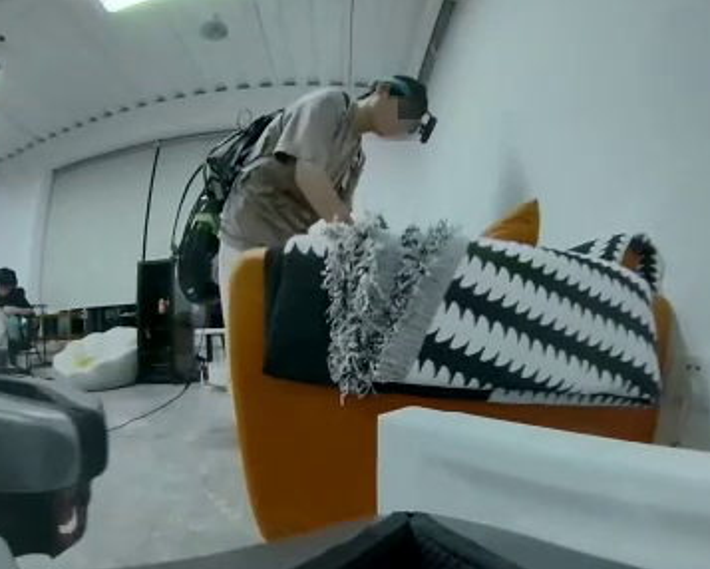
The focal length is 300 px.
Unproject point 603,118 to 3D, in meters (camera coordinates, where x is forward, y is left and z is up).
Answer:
(0.540, -0.538, 0.428)

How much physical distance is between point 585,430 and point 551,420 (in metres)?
0.07

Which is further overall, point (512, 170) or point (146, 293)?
point (146, 293)

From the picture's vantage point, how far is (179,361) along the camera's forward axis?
2547 millimetres

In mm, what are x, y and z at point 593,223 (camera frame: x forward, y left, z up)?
(567, -529, 170)

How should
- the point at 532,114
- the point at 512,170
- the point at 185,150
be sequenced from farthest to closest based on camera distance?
the point at 185,150 → the point at 512,170 → the point at 532,114

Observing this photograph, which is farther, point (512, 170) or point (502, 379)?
point (512, 170)

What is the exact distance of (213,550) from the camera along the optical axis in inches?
17.70

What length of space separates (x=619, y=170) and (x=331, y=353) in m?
0.69

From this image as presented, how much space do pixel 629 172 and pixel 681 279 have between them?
0.26m

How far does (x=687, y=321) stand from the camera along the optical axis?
30.8 centimetres

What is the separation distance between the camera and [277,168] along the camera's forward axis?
0.93 metres

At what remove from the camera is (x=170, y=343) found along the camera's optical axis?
2.55m

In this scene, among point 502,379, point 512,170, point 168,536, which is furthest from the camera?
point 512,170

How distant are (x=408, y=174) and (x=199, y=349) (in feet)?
8.18

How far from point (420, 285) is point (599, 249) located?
17.62 inches

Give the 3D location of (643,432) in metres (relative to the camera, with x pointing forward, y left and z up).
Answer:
(0.309, -0.472, -0.221)

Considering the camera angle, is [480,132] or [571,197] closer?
[571,197]

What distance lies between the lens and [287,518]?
32.1 cm

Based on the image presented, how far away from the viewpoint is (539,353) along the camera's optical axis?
0.27 metres

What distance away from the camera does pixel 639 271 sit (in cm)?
42.0

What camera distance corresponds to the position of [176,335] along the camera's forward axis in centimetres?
257.1

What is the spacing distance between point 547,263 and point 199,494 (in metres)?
0.95
